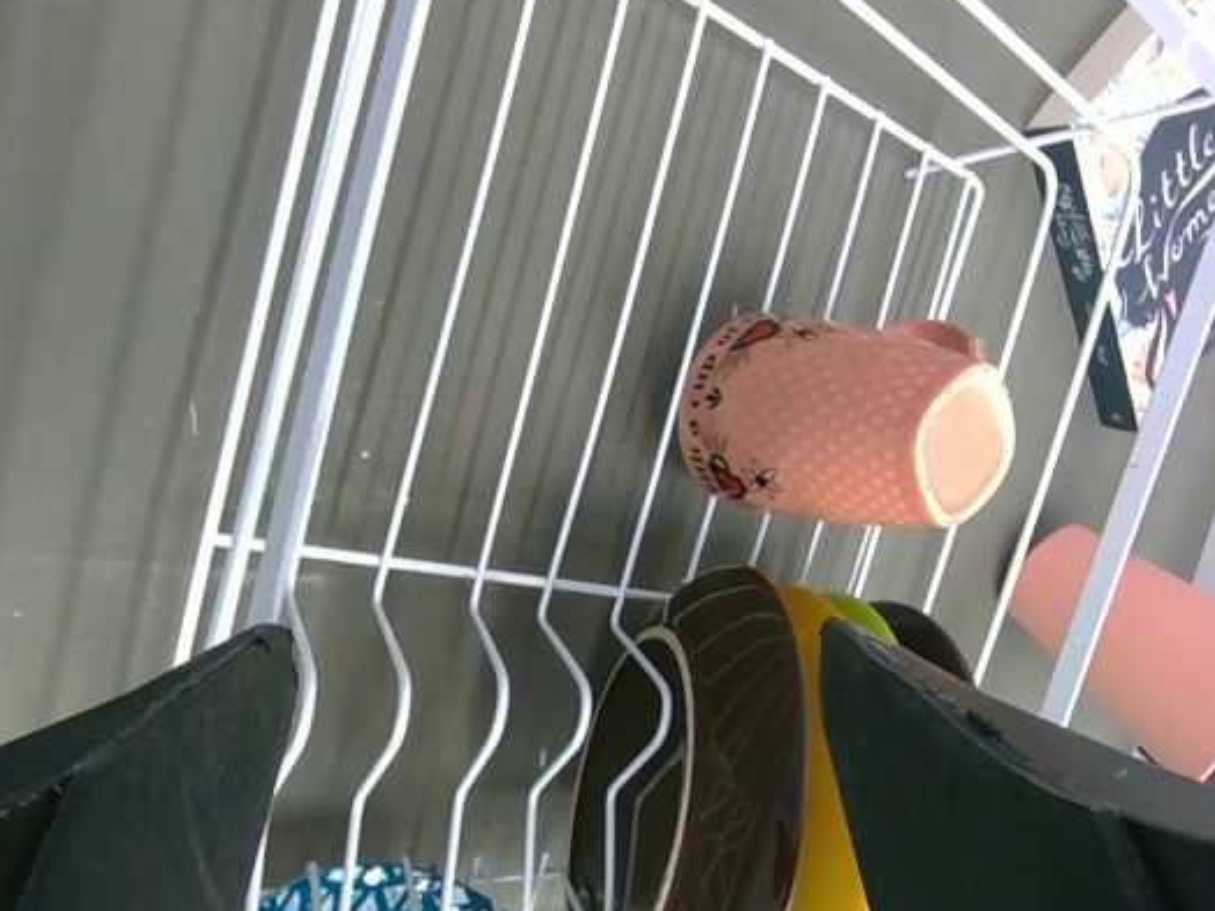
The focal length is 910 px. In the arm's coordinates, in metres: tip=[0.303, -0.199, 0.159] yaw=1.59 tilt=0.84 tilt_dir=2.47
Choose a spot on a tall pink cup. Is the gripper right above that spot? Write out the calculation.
Tall pink cup: at (1186, 661)
Spot straight below the gripper: (274, 489)
Offset right in the image ≈ 0.364 m
Offset up in the image ≈ -0.109 m
Image right, in the arm's axes = (cos(yaw), sin(yaw)) = (cos(1.59), sin(1.59)) = (-0.019, 1.000)
Image up, in the arm's axes = (-sin(yaw), cos(yaw)) = (-1.000, -0.019)
Move = offset right × image right + offset up × image up = 0.364 × (-0.019, 1.000) + (-0.109) × (-1.000, -0.019) = (0.102, 0.366) m
New position = tip + move = (0.303, -0.199) + (0.102, 0.366) = (0.405, 0.167) m
Length of the move = √(0.102² + 0.366²) = 0.380 m
Lined up (within 0.02 m)? 0.380 ≥ 0.02, so no
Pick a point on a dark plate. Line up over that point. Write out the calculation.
Dark plate: at (710, 837)
Spot straight below the gripper: (274, 489)
Offset right in the image ≈ 0.067 m
Offset up in the image ≈ -0.078 m
Image right, in the arm's axes = (cos(yaw), sin(yaw)) = (cos(1.59), sin(1.59)) = (-0.019, 1.000)
Image up, in the arm's axes = (-sin(yaw), cos(yaw)) = (-1.000, -0.019)
Move = offset right × image right + offset up × image up = 0.067 × (-0.019, 1.000) + (-0.078) × (-1.000, -0.019) = (0.077, 0.068) m
New position = tip + move = (0.303, -0.199) + (0.077, 0.068) = (0.380, -0.131) m
Length of the move = √(0.077² + 0.068²) = 0.103 m
Lined up to begin with (within 0.02 m)? 0.103 ≥ 0.02, so no
